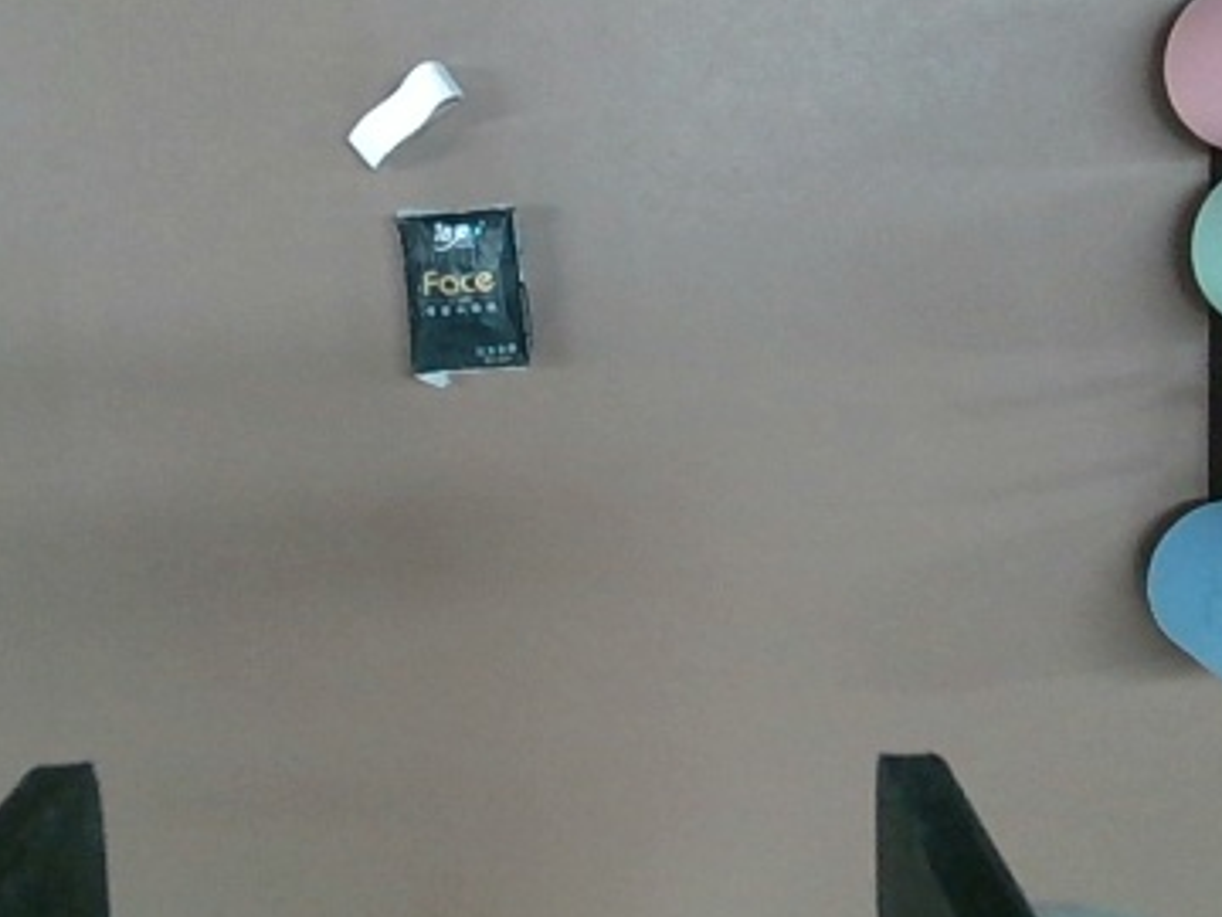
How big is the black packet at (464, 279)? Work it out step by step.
Physical size ≈ 7.2 cm
Edge pixels: (457, 210), (473, 369)
Apparent size = √((473 - 457)² + (369 - 210)²) = 160 px
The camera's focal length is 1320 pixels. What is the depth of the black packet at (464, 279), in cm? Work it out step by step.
Depth = focal length · physical size / apparent size = 1320 · 7.2 / 160 = 59.4 cm
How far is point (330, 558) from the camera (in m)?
0.630
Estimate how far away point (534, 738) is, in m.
0.637
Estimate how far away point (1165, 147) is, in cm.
60.0
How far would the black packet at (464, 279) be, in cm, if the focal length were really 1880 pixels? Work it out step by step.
Depth = focal length · physical size / apparent size = 1880 · 7.2 / 160 = 84.6 cm
